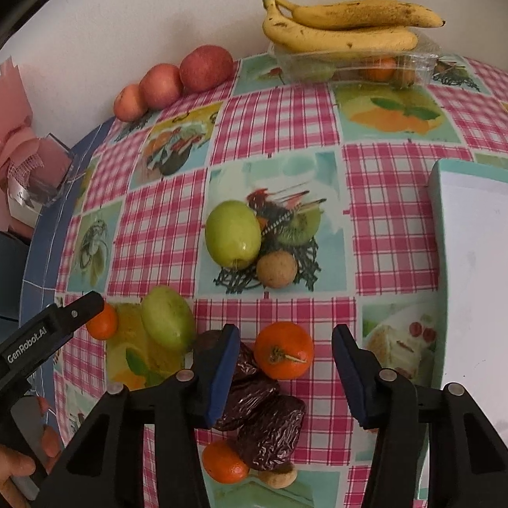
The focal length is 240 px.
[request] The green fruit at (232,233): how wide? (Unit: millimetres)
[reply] Approximately 39 mm.
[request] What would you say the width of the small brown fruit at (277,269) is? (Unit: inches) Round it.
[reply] Close to 1 in.
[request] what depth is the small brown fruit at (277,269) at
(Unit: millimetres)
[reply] About 147 mm.
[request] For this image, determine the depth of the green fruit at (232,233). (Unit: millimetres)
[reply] 149 mm from the camera.
